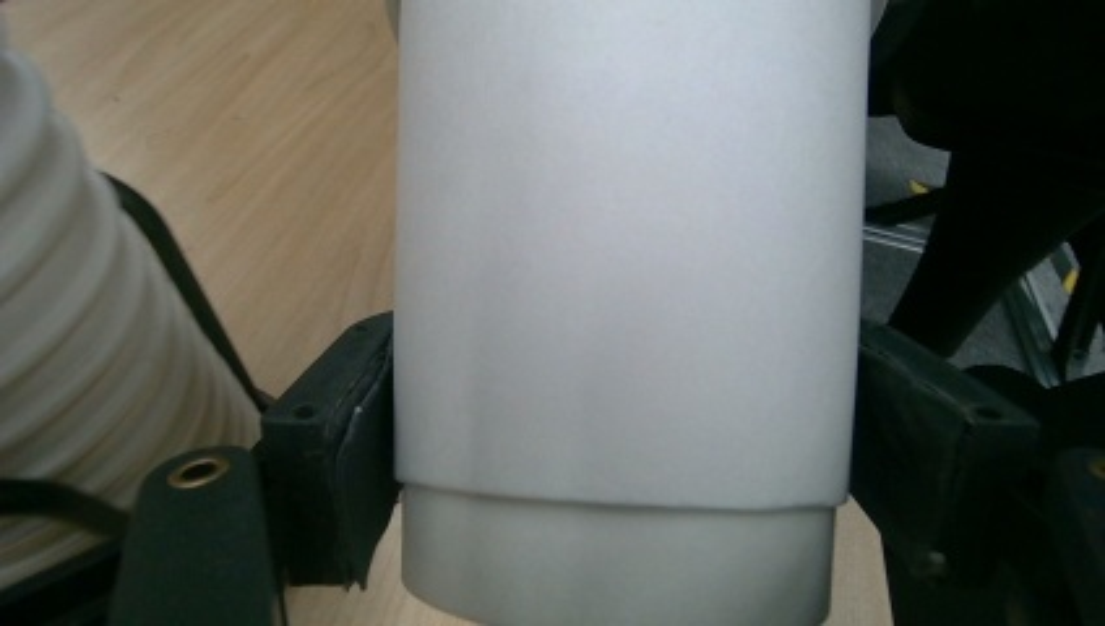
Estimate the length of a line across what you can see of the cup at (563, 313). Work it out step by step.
True size ≈ 6.1 cm
Edge pixels: (397, 313), (858, 313)
Size in pixels = 858 − 397 = 461 px
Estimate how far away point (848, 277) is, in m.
0.072
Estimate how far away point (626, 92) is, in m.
0.063
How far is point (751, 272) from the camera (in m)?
0.065
